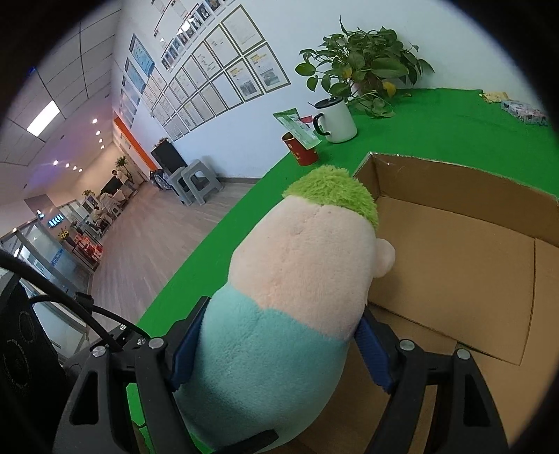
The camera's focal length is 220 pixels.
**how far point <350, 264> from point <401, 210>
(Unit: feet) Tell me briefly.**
Estimated: 0.7 feet.

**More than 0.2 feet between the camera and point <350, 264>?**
Yes.

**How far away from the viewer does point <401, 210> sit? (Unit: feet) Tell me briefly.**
It's about 0.9 feet away.

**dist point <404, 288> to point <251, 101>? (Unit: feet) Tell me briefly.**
Roughly 5.5 feet in a straight line.

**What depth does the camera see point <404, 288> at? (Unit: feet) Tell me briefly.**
I'd estimate 0.7 feet.

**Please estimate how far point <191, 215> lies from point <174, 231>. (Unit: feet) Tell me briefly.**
Roughly 0.9 feet.

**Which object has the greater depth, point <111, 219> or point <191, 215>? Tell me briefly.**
Point <111, 219> is further away.

